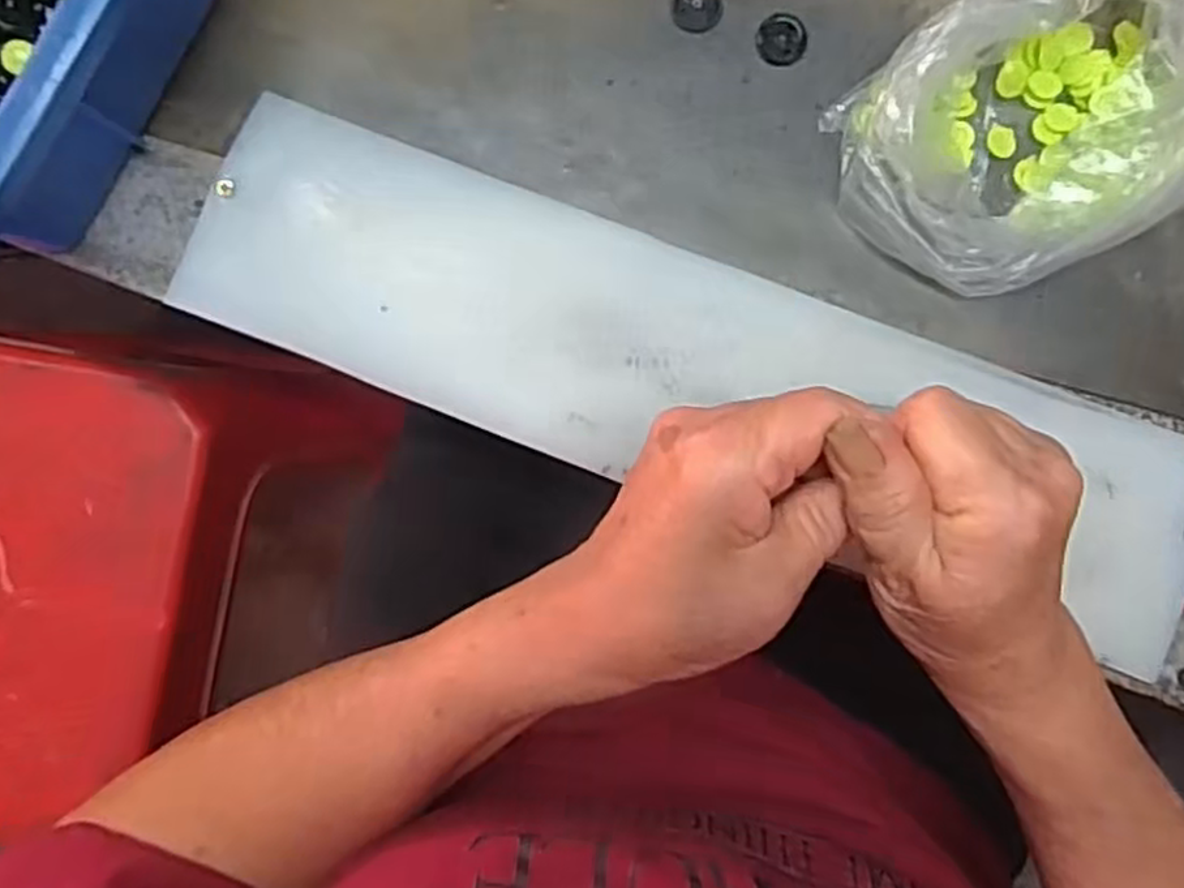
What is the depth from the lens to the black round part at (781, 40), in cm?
36.9
